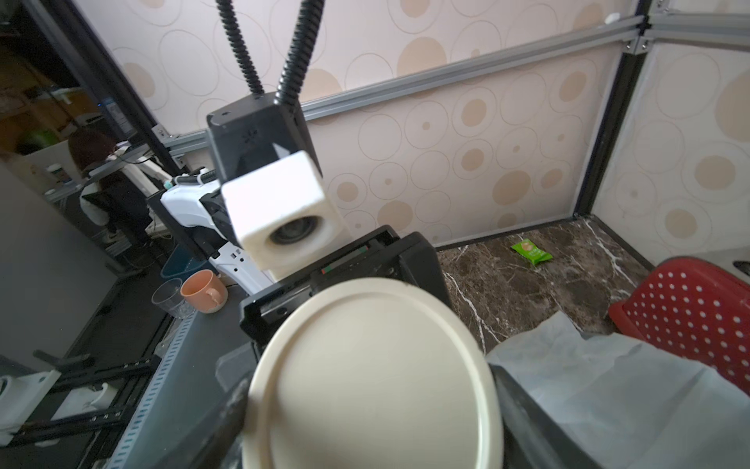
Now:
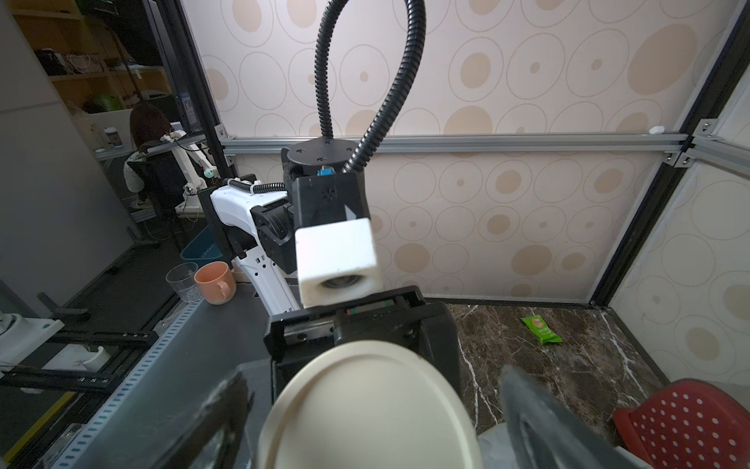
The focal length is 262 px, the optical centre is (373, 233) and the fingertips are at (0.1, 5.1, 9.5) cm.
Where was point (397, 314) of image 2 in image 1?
[373, 256]
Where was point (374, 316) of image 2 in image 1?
[351, 266]
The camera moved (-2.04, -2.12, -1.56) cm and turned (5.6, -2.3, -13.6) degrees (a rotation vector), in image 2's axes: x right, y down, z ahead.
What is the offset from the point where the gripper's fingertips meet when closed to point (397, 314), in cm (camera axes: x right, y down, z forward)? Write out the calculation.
Match in image 1: (373, 256)
Lens distortion: small
Corrected for the turn = (373, 256) rotated by (-5.6, 2.3, 13.6) degrees = (375, 282)
Parallax in y = 282 − 314 = -32 px
Pixels from centre = 282 − 233 = 49 px
Depth = (focal length × move down − pixels from centre × move ahead) / parallax = (262 × (-2.12) − 49 × (-1.56)) / (-32) = (-555.44 − (-76.44)) / (-32) = -479 / (-32) = 15.0 cm
Right of the camera ≈ 1.3 cm
Down from the camera ≈ 4.3 cm
From the fingertips = (right, down, depth) − fingertips = (1.3, 4.3, 15.0) − (0.1, 5.1, 9.5) = (1.2, -0.8, 5.5) cm
Between the fingers? no
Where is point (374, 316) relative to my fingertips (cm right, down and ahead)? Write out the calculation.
Match in image 1: (351, 266)
Lens distortion: small
Corrected for the turn = (351, 266) rotated by (-5.6, 2.3, 13.6) degrees = (351, 287)
Parallax in y = 287 − 316 = -29 px
Pixels from centre = 287 − 233 = 54 px
Depth = (focal length × move down − pixels from centre × move ahead) / parallax = (262 × (-2.12) − 54 × (-1.56)) / (-29) = (-555.44 − (-84.24)) / (-29) = -471.2 / (-29) = 16.2 cm
Right of the camera ≈ 0.1 cm
Down from the camera ≈ 4.8 cm
From the fingertips = (right, down, depth) − fingertips = (0.1, 4.8, 16.2) − (0.1, 5.1, 9.5) = (0.0, -0.3, 6.7) cm
Between the fingers? no
